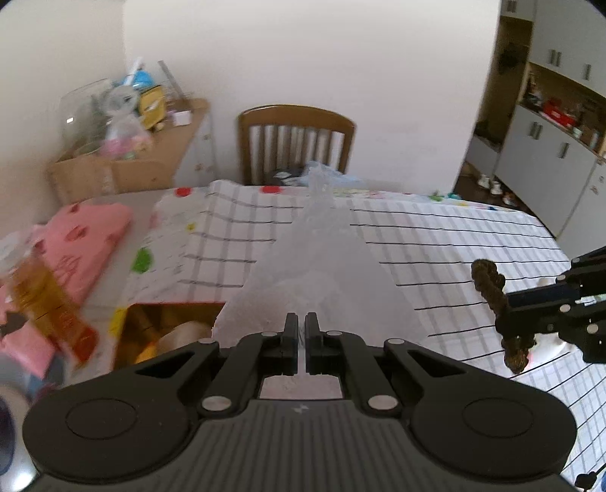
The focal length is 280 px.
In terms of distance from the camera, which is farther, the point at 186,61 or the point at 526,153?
the point at 526,153

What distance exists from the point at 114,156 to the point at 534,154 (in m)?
2.815

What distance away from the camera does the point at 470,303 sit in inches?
15.84

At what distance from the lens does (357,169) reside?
4.313ft

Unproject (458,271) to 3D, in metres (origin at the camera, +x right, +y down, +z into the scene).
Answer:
(0.284, 0.035, 0.455)

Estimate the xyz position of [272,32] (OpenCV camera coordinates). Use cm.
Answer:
(-10.6, -83.5, 83.9)

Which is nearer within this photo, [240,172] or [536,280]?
[536,280]

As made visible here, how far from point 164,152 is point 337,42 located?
2.602ft

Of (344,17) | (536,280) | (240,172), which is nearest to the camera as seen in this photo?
(536,280)

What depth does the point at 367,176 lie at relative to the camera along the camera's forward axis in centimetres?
134.8

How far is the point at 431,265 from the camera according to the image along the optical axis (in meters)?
0.461

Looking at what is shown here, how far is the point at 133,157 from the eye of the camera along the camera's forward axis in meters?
0.578

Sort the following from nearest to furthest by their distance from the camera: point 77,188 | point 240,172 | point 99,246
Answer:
point 99,246 < point 77,188 < point 240,172

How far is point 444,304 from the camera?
39.9 centimetres

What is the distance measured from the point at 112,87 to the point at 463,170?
3057mm

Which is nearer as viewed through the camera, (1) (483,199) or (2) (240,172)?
(2) (240,172)

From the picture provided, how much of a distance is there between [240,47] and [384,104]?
2.166 feet

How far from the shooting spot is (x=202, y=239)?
447 mm

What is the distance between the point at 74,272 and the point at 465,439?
0.512 meters

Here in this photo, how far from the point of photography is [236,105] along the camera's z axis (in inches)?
40.63

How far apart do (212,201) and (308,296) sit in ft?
1.248

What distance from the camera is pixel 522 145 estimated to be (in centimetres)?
185.5

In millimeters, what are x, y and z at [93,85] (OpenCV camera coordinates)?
(-538, -432, 490)
